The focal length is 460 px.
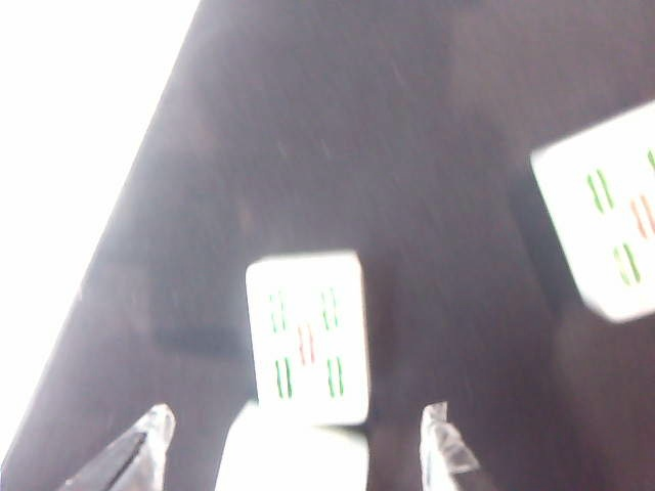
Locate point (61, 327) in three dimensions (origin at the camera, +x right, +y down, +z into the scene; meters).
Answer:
(-0.103, 0.030, 0.175)

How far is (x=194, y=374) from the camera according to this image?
0.169 metres

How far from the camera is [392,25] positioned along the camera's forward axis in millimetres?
147

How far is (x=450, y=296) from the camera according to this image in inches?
6.10

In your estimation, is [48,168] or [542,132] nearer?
[542,132]

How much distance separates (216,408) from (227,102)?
10.8cm

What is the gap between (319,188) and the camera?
156 mm

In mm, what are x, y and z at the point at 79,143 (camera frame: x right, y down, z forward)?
(-91, -37, 165)

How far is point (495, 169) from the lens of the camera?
5.85 inches

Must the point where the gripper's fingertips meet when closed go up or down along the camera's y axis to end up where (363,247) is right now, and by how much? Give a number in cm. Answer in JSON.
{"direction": "up", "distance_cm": 3.8}

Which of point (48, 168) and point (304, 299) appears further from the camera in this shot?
point (48, 168)

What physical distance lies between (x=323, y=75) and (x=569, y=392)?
0.132 m

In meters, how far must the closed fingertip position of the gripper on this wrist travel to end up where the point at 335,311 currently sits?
0.049

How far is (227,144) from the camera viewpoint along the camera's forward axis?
0.518 ft

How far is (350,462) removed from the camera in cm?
14.3

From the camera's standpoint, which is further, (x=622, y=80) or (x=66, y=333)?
(x=66, y=333)

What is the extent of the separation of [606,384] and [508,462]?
4.2 centimetres

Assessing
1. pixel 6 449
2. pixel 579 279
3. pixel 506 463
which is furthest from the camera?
pixel 6 449

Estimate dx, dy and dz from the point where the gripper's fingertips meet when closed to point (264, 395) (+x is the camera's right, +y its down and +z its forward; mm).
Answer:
(-13, 8, 48)

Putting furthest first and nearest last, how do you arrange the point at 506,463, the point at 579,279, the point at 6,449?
the point at 6,449 > the point at 506,463 > the point at 579,279

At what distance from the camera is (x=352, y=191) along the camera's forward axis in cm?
15.5

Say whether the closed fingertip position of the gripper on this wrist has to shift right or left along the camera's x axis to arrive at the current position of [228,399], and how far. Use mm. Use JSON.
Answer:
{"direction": "left", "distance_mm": 30}

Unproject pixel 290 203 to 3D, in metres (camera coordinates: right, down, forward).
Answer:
(-0.016, -0.015, 0.158)

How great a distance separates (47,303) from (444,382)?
0.486ft

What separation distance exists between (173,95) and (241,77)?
25mm

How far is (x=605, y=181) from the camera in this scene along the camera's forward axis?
126 millimetres

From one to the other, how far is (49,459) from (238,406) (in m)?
0.082
